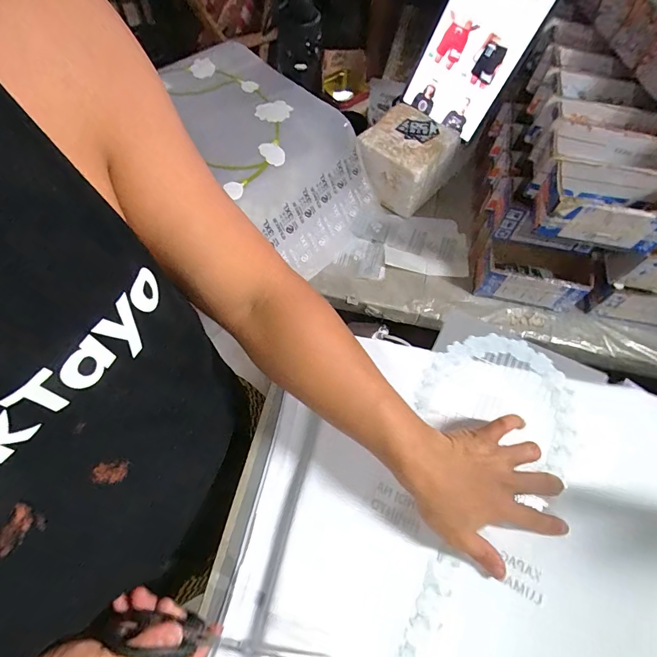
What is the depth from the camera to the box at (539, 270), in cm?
63.5
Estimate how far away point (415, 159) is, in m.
0.670
